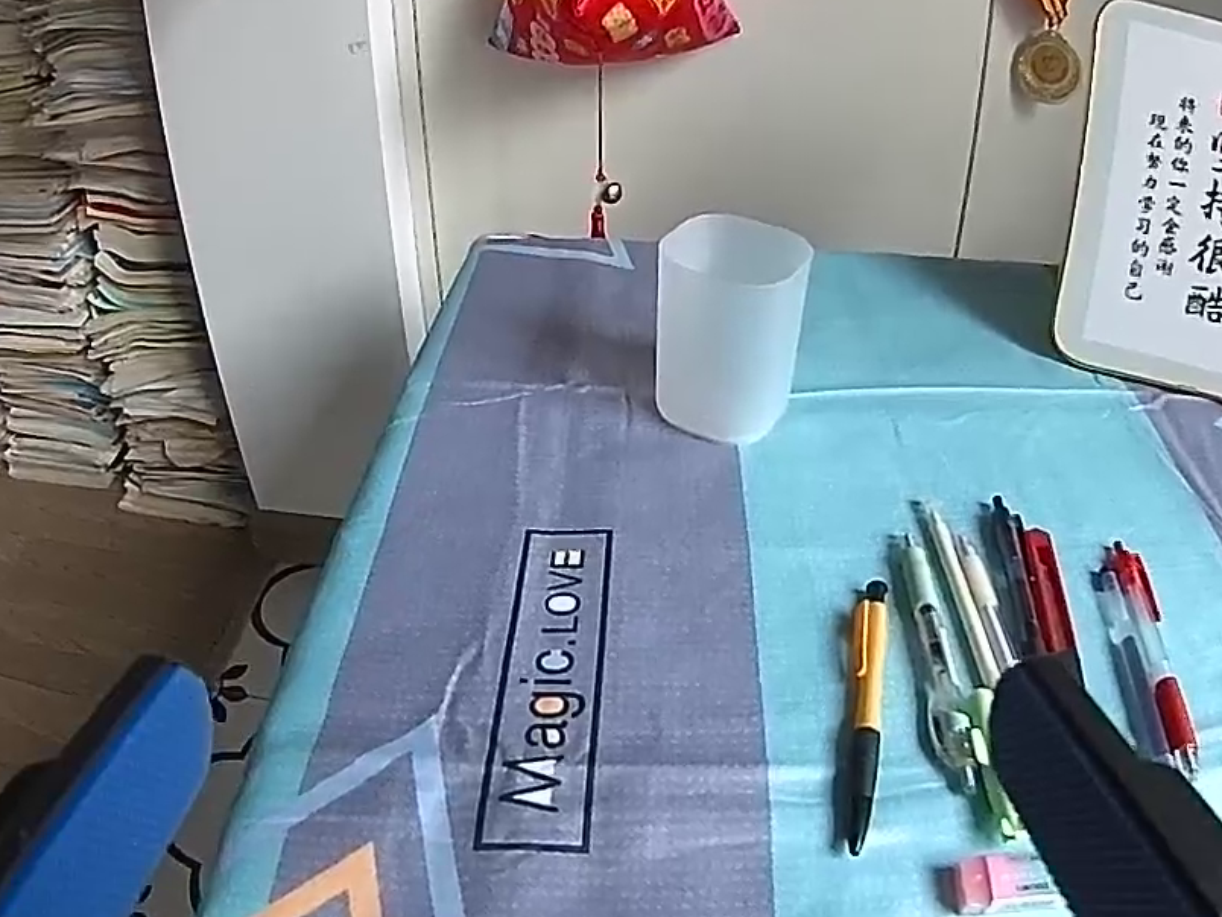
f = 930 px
Query: Using pixel coordinates with the origin at the top-left corner, does the medal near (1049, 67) have a smaller x value than the frosted plastic cup?
Result: no
Query: A guess about which side of the medal the frosted plastic cup is on turned out incorrect. Which side was guessed, left or right?
Result: right
